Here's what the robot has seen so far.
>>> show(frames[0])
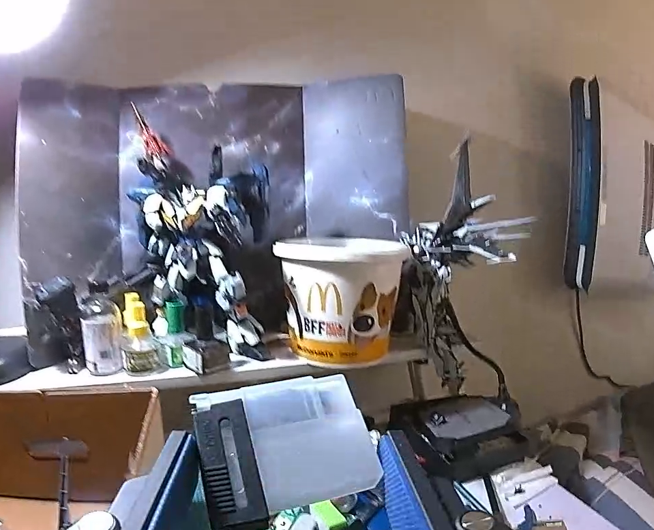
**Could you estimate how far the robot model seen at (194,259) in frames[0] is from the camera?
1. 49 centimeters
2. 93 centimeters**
1

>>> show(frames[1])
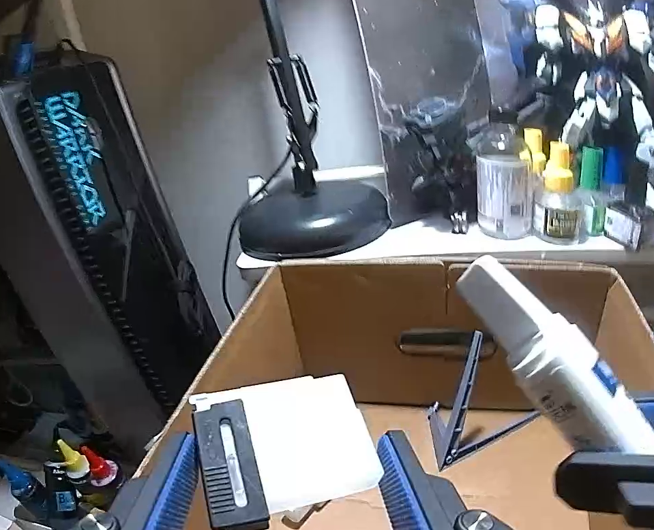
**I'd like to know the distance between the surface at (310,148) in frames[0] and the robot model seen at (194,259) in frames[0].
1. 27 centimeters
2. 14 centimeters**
1

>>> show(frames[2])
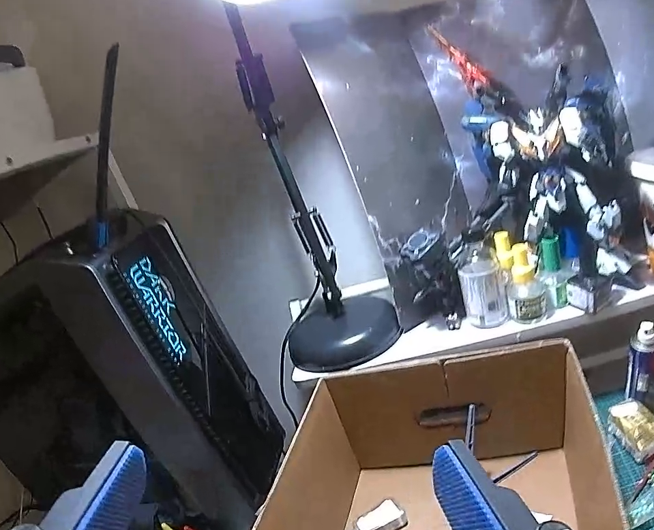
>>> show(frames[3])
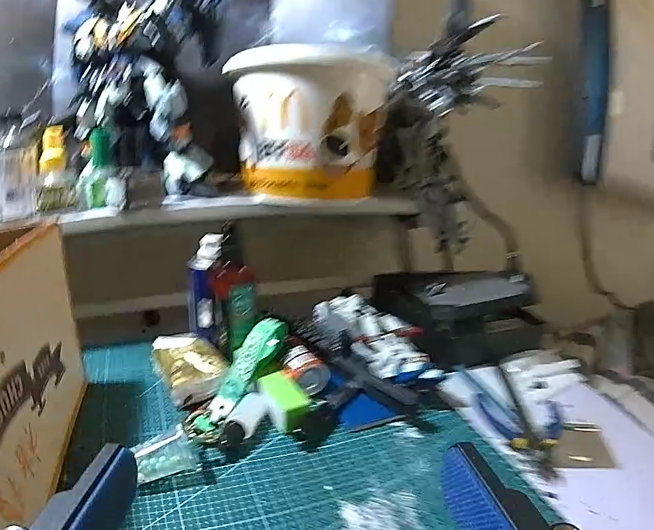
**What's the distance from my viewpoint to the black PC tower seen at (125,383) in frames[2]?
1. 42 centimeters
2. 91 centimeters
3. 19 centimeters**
1

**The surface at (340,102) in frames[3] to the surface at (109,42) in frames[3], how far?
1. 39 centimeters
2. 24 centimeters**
2

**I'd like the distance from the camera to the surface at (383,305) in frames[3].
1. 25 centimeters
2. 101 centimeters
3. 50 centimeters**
3

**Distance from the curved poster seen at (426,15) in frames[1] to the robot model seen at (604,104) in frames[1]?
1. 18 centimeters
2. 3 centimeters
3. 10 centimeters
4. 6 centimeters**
1

